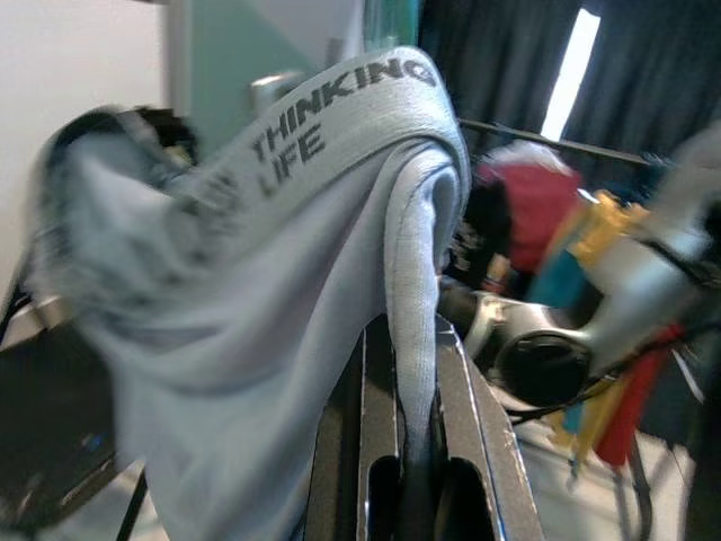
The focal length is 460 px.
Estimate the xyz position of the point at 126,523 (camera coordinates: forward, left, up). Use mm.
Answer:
(838, 443, -469)

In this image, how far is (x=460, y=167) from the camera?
0.111 m

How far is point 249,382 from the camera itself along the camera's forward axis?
139 mm

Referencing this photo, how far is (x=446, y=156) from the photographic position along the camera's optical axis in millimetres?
101

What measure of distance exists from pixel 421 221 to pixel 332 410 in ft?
0.129

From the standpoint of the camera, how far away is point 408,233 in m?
0.087

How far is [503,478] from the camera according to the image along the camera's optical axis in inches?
2.52

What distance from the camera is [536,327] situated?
0.352 meters

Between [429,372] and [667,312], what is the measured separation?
12.49 inches

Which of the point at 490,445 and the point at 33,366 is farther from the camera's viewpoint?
the point at 33,366

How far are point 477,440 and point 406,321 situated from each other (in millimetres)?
23

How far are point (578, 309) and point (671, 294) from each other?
0.062m

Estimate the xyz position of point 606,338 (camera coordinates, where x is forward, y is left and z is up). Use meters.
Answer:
(0.334, -0.178, -0.050)

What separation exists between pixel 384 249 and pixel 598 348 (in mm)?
303

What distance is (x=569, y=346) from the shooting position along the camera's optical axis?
1.119ft

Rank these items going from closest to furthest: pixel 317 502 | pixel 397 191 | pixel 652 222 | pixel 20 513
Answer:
pixel 317 502, pixel 397 191, pixel 652 222, pixel 20 513

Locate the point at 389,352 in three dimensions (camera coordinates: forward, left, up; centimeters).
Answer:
(8.2, -0.4, -1.5)

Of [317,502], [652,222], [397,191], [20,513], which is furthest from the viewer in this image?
[20,513]

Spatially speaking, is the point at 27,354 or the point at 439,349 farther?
the point at 27,354

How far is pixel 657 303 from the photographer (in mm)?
320

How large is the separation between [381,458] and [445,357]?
0.077 ft

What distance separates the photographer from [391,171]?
9.8cm

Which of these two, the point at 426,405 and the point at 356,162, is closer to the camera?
the point at 426,405
